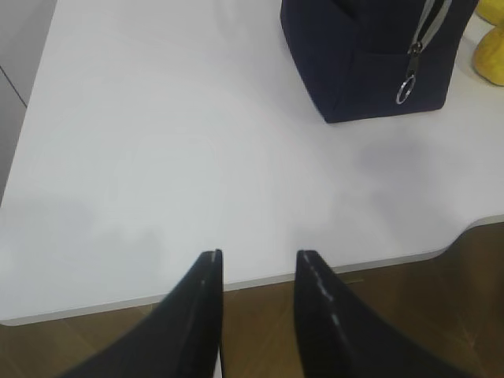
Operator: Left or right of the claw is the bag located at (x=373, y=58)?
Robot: Easy: right.
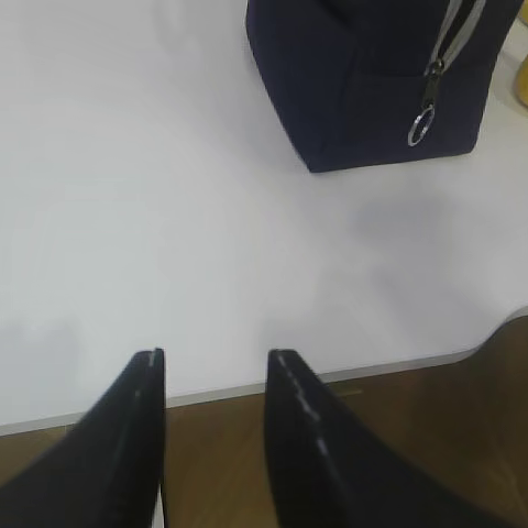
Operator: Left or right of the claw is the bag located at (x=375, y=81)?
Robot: Easy: right.
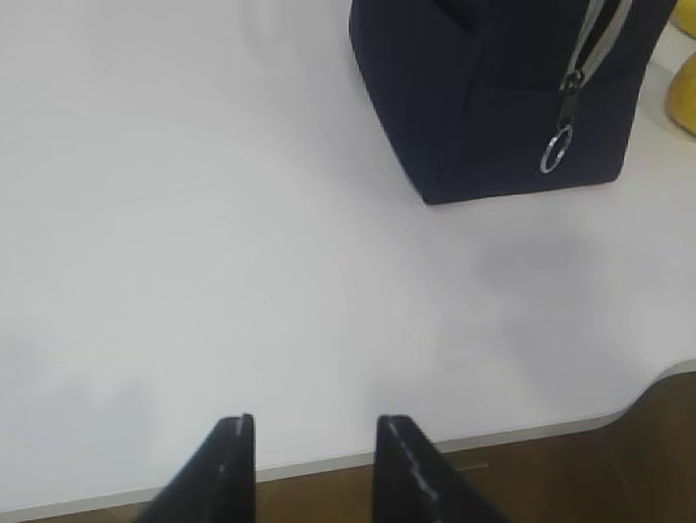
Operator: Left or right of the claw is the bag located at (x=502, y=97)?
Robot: Easy: right.
